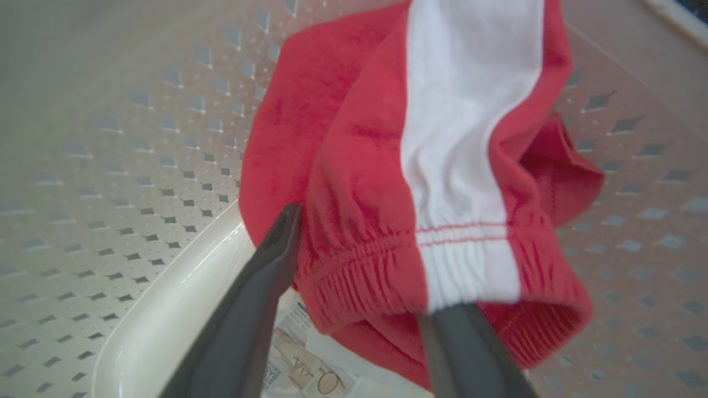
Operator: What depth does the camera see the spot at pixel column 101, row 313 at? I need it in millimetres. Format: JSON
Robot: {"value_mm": 124}
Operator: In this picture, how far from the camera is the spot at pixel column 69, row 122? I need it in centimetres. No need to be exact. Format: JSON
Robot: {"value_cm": 7}
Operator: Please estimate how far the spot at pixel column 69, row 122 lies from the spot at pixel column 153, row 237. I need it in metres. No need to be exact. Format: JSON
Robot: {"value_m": 0.07}
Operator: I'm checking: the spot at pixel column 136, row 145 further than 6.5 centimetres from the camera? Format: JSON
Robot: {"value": true}
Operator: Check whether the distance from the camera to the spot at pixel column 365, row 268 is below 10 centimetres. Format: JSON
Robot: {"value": true}
